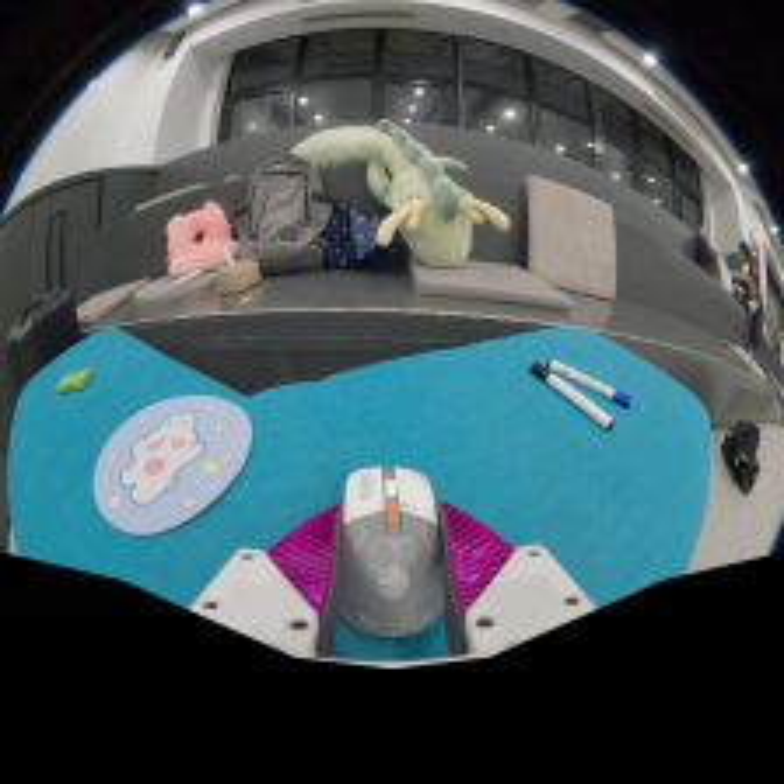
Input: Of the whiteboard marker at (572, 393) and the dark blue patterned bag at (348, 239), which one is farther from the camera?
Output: the dark blue patterned bag
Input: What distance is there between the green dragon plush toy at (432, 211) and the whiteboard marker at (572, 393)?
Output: 0.64 meters
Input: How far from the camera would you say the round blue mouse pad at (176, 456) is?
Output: 0.23 meters
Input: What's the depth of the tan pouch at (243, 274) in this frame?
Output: 0.74 meters
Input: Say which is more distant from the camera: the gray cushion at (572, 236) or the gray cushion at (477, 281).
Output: the gray cushion at (572, 236)
